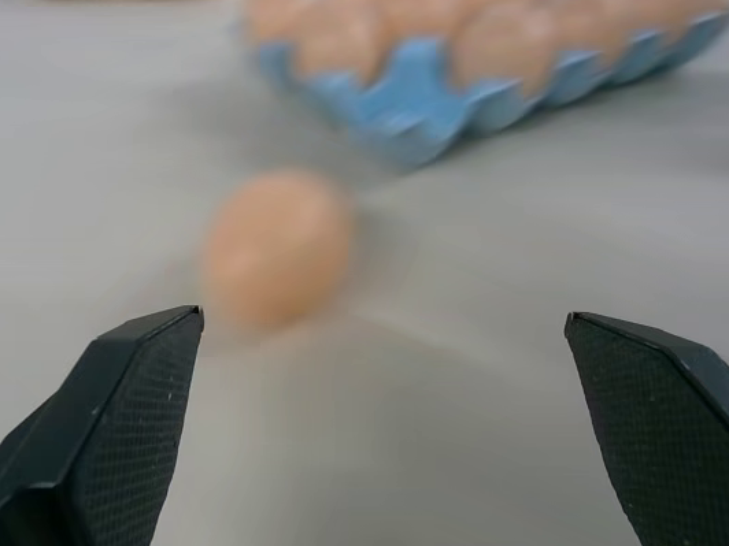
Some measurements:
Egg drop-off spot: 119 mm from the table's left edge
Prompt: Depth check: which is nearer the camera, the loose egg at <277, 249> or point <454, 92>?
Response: The loose egg at <277, 249>

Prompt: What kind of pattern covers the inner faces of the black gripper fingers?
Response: Grid

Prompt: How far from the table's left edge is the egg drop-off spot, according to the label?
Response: The label puts the egg drop-off spot at 119 mm from the table's left edge.

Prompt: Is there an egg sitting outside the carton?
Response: Yes, one is on the surface.

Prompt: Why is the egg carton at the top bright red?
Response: The carton at the top is actually blue, not red.

